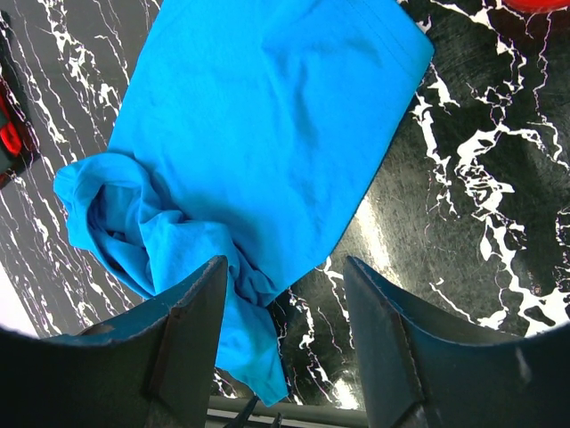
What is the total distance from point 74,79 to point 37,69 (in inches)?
2.91

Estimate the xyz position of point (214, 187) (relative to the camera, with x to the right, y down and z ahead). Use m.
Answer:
(-0.069, -0.028, 0.325)

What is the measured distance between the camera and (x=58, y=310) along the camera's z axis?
619mm

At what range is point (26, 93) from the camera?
1.486 ft

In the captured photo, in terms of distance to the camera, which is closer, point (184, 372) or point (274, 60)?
point (184, 372)

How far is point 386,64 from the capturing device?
21.7 centimetres

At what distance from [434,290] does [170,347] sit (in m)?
0.224

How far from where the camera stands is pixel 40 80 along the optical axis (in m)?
0.429

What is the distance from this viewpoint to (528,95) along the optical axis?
193mm

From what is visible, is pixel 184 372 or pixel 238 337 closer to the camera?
pixel 184 372

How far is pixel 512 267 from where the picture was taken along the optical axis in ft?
0.736

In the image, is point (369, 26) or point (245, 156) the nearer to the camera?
point (369, 26)

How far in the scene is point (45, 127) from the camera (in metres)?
0.454

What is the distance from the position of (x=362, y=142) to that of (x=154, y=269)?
199 mm

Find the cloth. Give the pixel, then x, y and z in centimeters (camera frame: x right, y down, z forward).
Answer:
(266, 134), at (-1.8, -6.7, 28.0)

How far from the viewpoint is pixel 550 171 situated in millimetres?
199

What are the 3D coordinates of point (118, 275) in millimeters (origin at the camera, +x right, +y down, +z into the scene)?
(-173, 59, 354)

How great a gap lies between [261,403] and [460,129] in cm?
36.1
